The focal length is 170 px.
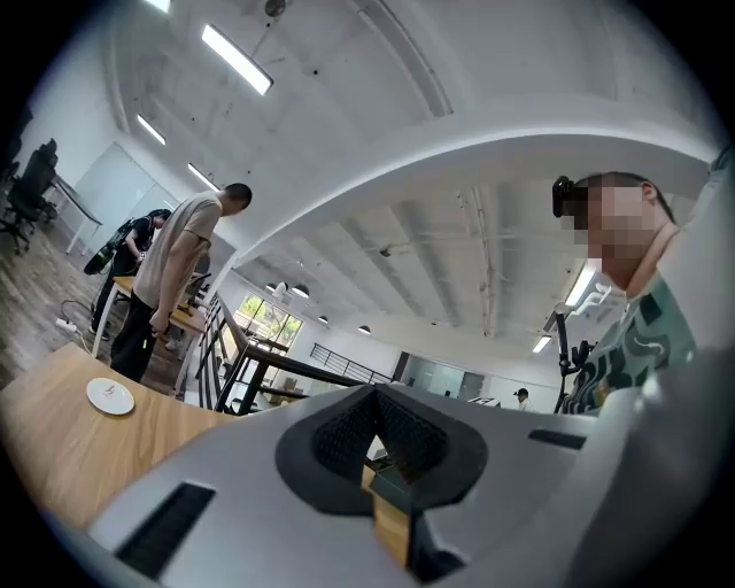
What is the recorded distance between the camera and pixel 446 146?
2.213 feet

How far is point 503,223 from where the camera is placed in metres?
1.959

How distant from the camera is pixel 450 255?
3.145 meters

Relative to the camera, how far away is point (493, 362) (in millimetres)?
4857

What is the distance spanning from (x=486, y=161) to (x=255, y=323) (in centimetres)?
925.8

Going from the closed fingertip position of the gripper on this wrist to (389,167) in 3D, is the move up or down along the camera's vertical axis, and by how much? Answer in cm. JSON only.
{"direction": "up", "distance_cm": 85.5}

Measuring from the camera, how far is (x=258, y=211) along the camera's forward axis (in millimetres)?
4263

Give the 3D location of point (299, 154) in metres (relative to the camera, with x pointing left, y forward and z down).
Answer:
(1.253, 2.403, -2.538)

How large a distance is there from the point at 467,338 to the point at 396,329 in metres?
2.812

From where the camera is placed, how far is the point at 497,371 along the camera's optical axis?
4648 millimetres

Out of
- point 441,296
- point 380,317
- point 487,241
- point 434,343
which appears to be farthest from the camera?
point 380,317

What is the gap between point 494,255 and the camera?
251.2 centimetres

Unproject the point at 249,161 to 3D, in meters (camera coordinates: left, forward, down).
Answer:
(2.654, 2.758, -3.026)

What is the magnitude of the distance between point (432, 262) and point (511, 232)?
5.718ft

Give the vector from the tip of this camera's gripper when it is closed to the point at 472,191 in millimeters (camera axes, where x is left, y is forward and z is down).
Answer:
(-1242, 1637, -1372)

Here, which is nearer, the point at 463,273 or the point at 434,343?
the point at 463,273

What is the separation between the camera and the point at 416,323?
6.877 m

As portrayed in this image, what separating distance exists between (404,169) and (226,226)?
5.371 meters

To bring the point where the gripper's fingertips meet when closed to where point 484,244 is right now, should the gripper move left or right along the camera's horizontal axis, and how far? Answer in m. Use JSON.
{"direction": "right", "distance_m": 1.767}

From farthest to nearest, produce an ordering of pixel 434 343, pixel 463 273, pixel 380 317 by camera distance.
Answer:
pixel 380 317
pixel 434 343
pixel 463 273

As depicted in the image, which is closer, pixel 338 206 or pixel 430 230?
pixel 338 206

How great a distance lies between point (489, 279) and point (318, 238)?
14.427ft

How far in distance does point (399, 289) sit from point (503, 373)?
4389 millimetres

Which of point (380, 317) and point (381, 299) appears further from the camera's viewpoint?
point (380, 317)

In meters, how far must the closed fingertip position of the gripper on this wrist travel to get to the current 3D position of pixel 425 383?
7.496

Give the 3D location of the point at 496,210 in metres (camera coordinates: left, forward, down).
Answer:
(-1.679, 1.867, -1.173)

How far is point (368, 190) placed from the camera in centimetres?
101.6
